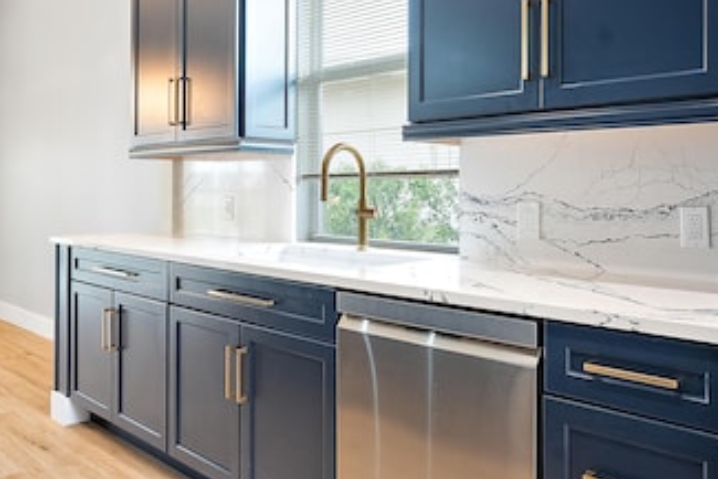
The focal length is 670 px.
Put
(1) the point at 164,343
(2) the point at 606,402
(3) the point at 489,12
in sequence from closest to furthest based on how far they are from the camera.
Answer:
(2) the point at 606,402 → (3) the point at 489,12 → (1) the point at 164,343

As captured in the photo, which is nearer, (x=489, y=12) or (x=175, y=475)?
(x=489, y=12)

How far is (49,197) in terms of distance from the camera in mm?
5036

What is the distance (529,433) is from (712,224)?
76 cm

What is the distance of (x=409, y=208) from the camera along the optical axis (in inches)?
109

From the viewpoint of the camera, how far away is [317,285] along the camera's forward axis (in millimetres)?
2077

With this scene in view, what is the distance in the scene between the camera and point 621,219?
2.00 meters

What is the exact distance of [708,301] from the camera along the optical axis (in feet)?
5.37

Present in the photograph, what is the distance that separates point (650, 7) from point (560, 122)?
1.16 ft

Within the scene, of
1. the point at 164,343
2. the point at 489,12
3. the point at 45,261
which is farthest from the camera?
the point at 45,261

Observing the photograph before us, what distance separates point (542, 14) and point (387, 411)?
1153mm

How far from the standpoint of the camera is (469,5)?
195cm

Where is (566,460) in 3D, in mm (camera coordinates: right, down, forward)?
(454, 481, 1562)

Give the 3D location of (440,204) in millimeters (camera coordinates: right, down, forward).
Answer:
(315, -145, 2655)

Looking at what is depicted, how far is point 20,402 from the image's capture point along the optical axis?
369 cm

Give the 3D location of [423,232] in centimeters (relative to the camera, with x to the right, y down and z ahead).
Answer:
(25, -3, 274)

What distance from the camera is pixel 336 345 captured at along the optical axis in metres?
2.02

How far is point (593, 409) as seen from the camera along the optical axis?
151cm

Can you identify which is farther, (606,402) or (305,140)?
(305,140)

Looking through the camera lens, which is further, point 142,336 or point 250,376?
point 142,336

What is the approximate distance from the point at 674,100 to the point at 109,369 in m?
2.58

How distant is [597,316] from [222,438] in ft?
5.00

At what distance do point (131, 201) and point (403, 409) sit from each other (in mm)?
2873
